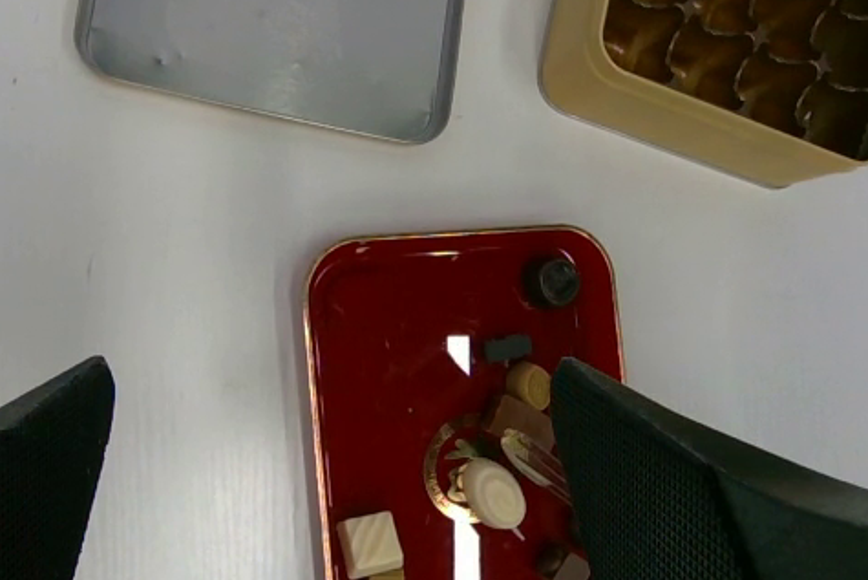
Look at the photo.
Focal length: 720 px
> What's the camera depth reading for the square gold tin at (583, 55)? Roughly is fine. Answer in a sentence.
It's about 0.35m away.
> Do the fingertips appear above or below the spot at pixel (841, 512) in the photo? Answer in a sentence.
In the photo, the fingertips are above the spot at pixel (841, 512).
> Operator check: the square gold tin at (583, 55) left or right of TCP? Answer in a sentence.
It's right for the square gold tin at (583, 55).
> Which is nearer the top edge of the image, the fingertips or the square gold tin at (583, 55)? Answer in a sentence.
The square gold tin at (583, 55) is nearer the top of the image than the fingertips.
